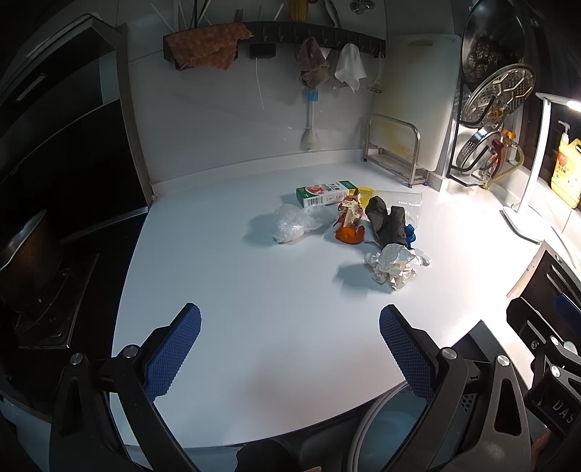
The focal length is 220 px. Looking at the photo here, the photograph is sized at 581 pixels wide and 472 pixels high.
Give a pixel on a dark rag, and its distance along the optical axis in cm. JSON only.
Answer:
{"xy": [386, 224], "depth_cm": 32.8}

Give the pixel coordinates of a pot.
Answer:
(25, 260)

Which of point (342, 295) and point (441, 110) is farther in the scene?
point (441, 110)

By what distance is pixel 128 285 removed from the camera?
287 mm

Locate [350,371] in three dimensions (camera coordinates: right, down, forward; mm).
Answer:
(61, 131, 195)

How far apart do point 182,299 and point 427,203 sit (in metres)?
0.545

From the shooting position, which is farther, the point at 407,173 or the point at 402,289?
the point at 407,173

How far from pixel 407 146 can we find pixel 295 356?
1.823 ft

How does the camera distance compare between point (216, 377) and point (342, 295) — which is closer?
point (216, 377)

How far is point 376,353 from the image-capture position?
0.208 metres

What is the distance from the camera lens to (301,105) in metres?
0.531

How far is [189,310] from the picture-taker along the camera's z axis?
95 millimetres

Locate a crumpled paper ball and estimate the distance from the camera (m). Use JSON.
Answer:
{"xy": [392, 266], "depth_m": 0.256}

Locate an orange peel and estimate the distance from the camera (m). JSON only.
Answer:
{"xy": [349, 234], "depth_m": 0.342}

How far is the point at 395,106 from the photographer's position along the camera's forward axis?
48.9 centimetres

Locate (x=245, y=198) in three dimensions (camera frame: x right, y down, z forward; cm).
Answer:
(-10.2, -10.1, 48.9)

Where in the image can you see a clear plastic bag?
(296,226)

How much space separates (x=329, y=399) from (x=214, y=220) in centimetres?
36.5

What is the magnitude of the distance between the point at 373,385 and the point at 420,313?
11.6cm

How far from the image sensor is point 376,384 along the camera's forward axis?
18.0 cm

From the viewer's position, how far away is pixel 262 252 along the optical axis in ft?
1.123

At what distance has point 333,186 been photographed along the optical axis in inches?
17.85
